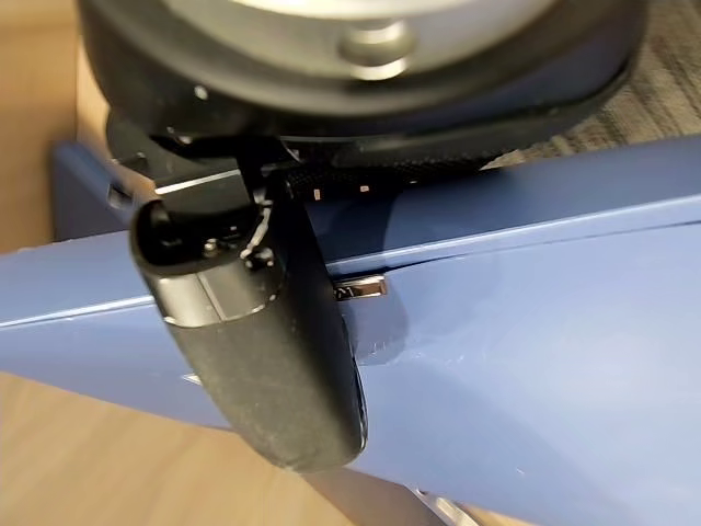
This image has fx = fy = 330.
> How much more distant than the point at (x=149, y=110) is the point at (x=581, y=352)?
54 mm
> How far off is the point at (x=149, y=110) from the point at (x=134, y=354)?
95 mm
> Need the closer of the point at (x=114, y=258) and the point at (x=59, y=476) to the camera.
the point at (x=114, y=258)
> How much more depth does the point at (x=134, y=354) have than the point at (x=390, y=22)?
73 mm
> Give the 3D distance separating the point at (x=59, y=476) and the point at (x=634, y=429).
569 mm
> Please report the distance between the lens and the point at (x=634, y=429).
124 mm
